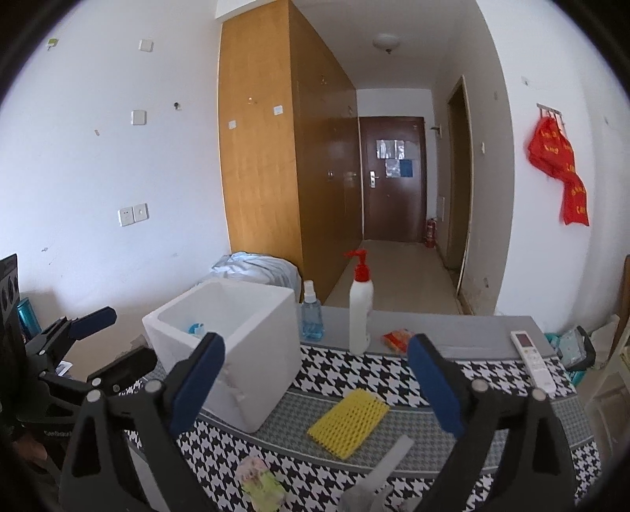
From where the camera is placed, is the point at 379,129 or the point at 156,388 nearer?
the point at 156,388

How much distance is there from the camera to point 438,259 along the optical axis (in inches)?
115.72

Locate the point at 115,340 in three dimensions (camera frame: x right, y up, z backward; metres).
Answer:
(-1.014, -0.369, -0.866)

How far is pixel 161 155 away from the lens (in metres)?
1.045

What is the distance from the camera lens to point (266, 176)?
57.37 inches

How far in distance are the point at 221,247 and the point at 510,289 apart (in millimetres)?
1945

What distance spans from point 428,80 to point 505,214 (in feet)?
9.135

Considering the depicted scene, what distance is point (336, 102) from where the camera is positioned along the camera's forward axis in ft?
6.825

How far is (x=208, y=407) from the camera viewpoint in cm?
29.7

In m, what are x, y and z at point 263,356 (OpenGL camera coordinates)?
(-0.068, -0.116, -0.296)

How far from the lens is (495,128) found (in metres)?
0.998

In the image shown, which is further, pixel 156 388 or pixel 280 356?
pixel 280 356

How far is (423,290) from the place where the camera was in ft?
7.217

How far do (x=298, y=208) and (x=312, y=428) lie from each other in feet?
4.377

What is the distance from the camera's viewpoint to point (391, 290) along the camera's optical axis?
89.07 inches

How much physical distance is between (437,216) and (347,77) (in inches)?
96.13

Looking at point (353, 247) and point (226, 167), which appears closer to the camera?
point (226, 167)

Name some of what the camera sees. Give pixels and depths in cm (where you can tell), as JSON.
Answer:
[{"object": "dark brown door", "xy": [394, 177], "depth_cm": 344.4}, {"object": "beige floor", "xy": [398, 272], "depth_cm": 264.1}, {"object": "tall wooden wardrobe", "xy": [268, 158], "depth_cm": 140.7}, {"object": "dome ceiling lamp", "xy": [388, 41]}]
